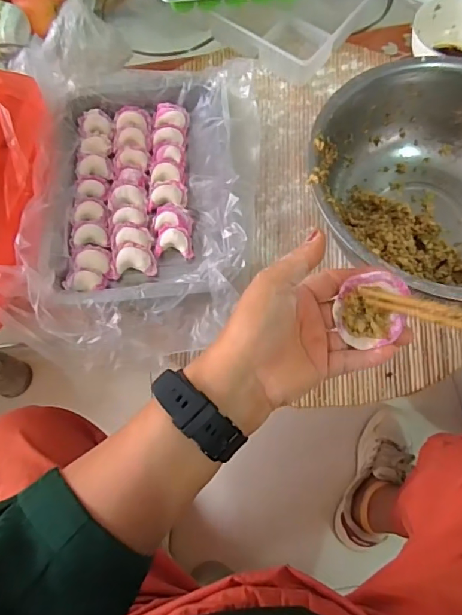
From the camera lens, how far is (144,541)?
0.291m

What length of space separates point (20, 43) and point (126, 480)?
0.567 metres

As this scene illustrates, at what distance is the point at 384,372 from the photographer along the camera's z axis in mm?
479

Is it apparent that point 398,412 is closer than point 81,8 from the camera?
No

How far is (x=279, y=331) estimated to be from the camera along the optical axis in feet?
0.998

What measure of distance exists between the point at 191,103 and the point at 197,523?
2.262 ft

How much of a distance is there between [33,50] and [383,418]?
786 mm

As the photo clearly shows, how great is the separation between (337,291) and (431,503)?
0.328 m

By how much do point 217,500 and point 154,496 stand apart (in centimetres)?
61.0

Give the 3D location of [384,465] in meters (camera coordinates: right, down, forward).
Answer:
(0.253, 0.258, 0.766)

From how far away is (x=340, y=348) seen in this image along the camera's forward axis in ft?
1.139

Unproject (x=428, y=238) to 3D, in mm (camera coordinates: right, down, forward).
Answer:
(223, -79, 517)

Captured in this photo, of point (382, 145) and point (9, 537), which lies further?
point (382, 145)

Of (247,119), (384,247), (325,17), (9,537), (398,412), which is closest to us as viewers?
(9,537)

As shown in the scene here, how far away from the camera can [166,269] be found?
52.9 centimetres

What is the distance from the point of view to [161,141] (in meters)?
0.575

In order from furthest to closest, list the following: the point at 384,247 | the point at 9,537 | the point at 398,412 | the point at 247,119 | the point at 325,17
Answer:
the point at 398,412 > the point at 325,17 > the point at 247,119 > the point at 384,247 > the point at 9,537

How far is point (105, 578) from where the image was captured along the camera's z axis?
11.22 inches

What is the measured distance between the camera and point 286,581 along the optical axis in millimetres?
440

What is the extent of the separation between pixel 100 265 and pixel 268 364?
28.3 cm

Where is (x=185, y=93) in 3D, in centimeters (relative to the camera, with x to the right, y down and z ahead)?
(-5.7, -27.4, 58.0)

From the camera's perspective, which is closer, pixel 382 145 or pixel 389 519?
pixel 382 145

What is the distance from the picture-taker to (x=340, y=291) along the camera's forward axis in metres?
0.346
